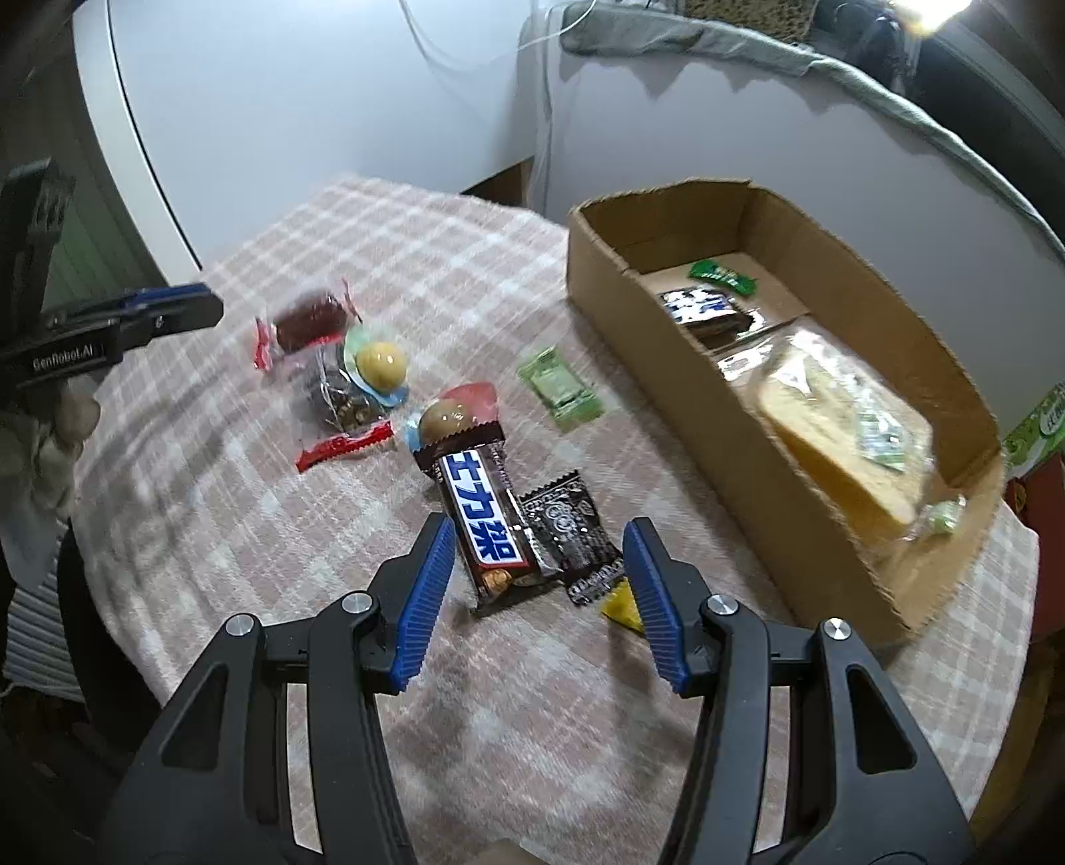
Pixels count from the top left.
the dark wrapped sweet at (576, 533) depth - 159 mm.
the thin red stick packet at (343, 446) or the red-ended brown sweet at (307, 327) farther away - The red-ended brown sweet.
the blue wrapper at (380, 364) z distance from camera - 194 mm.
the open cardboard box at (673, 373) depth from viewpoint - 168 mm.
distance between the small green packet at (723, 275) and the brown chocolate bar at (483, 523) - 222 mm.
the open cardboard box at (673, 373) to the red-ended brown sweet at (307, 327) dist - 204 mm.
